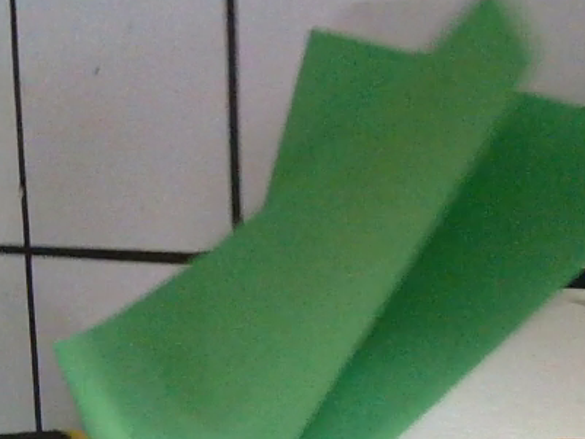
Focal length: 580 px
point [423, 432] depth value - 12.3 centimetres.
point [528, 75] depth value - 10.9 centimetres.
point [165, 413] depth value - 16.3 centimetres.
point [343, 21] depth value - 13.3 centimetres.
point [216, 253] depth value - 15.3 centimetres.
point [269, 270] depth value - 14.4 centimetres.
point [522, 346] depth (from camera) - 11.0 centimetres.
